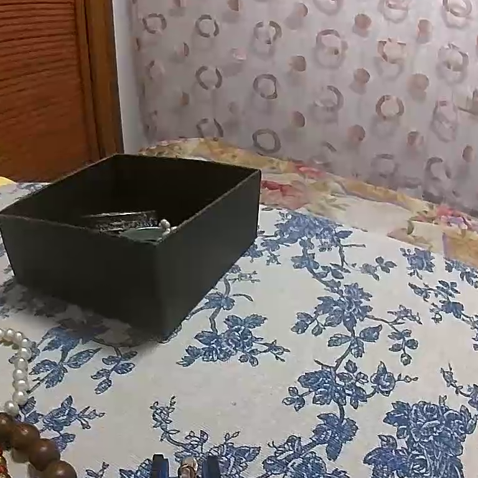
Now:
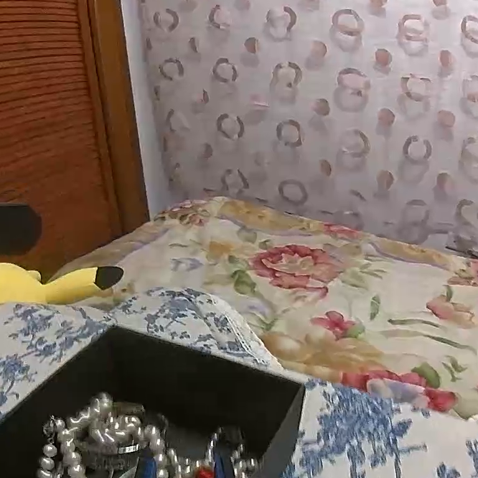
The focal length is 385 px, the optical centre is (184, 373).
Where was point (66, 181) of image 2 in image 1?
[51, 116]
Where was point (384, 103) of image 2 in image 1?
[361, 63]
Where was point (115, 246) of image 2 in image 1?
hidden
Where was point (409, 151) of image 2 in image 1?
[382, 108]
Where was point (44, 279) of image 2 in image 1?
hidden
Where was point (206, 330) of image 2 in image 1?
hidden
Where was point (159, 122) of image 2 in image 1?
[138, 70]
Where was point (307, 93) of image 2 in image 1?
[285, 50]
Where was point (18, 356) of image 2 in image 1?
hidden
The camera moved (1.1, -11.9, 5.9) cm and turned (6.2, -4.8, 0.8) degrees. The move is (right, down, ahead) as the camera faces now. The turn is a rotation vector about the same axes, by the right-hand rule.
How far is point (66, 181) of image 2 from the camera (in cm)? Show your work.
In image 1: (51, 116)
Lens distortion: too large to triangulate
Depth by eye ~ 103.9 cm
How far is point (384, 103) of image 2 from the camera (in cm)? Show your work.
In image 1: (361, 63)
Lens distortion: too large to triangulate
Depth by eye ~ 127.2 cm
